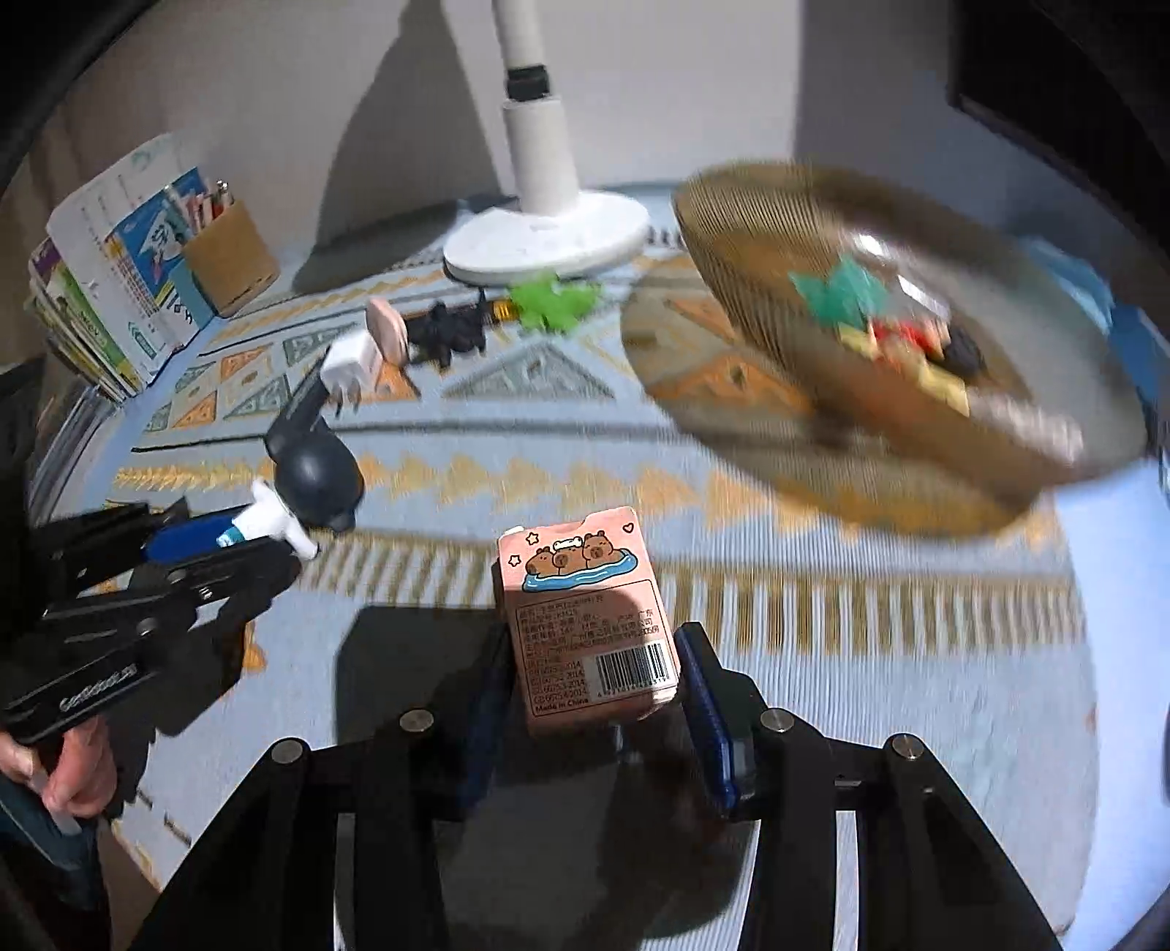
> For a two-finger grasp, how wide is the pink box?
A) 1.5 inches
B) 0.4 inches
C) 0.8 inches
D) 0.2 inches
A
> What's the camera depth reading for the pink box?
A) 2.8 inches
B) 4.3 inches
B
